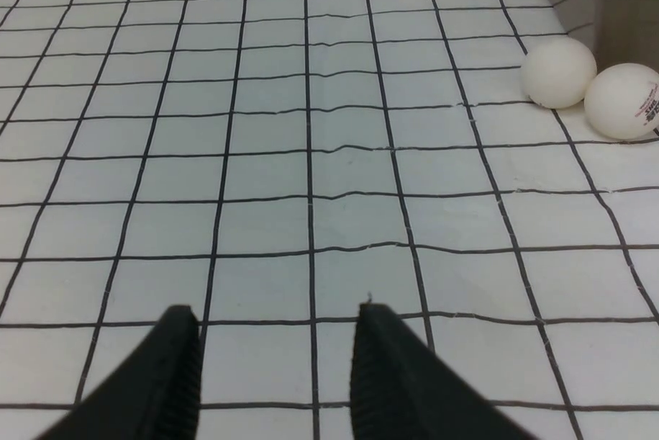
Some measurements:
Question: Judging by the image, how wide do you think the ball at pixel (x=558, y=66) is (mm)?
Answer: 38 millimetres, roughly.

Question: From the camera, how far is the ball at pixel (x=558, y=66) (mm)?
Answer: I'd say 371 millimetres.

